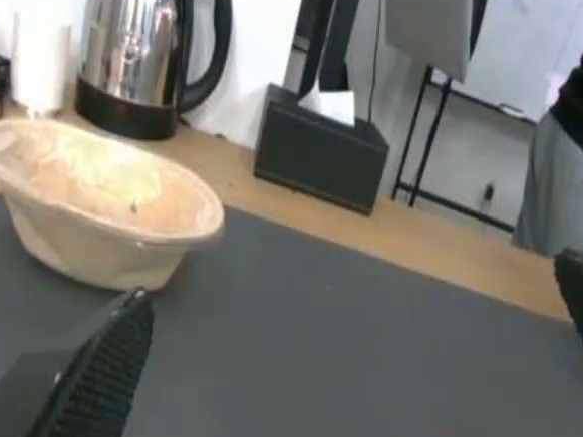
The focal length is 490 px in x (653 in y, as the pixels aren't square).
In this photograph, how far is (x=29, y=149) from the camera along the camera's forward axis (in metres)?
0.445

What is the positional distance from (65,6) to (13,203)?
19.90 inches

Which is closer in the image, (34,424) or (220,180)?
(34,424)

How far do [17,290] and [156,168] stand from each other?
15.4 cm

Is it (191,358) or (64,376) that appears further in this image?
(191,358)

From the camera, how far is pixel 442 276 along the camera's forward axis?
694 millimetres

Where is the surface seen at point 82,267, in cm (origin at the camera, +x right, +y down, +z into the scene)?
(-16.5, 3.0, 39.5)

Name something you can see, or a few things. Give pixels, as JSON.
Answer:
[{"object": "shallow beige bowl", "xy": [98, 204]}]

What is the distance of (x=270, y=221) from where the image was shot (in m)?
0.642

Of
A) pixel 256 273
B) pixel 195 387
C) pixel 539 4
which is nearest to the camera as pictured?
pixel 195 387

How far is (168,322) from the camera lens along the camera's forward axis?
410 millimetres

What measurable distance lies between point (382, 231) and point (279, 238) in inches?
8.54

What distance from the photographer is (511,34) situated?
265.4cm

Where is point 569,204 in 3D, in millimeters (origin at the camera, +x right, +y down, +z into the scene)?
(655, -23, 1127)

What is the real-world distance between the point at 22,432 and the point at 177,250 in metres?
0.322

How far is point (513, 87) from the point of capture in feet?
8.948

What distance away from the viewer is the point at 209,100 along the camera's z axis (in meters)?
0.848

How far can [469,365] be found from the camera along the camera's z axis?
0.515 meters
